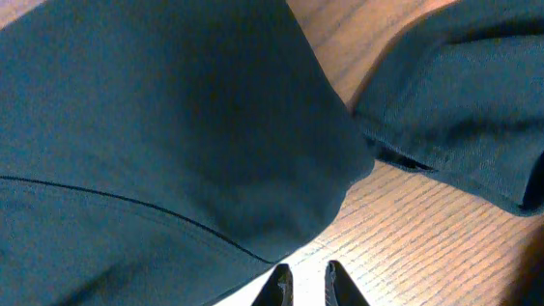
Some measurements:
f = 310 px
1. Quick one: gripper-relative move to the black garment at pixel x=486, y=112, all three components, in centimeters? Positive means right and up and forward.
(8.4, 3.6, 7.3)
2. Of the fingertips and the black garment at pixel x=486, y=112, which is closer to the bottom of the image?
the fingertips
